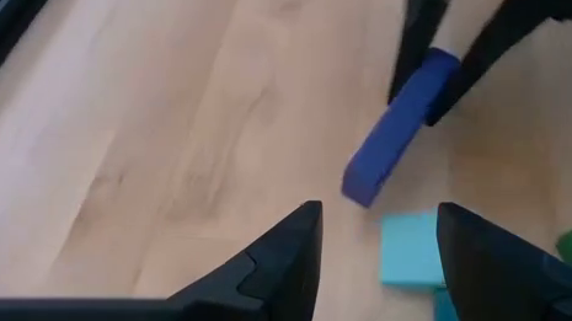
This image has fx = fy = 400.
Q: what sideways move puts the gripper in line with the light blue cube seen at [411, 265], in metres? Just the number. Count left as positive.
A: -0.015
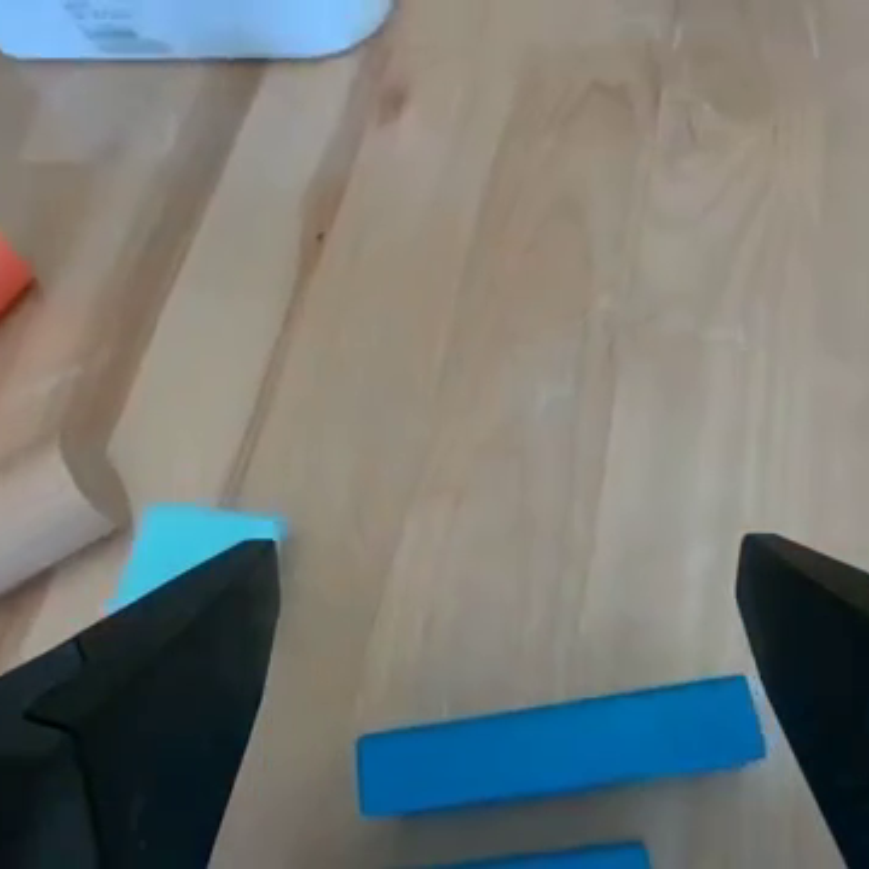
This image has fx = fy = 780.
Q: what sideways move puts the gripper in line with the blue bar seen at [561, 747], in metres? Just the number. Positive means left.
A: -0.013
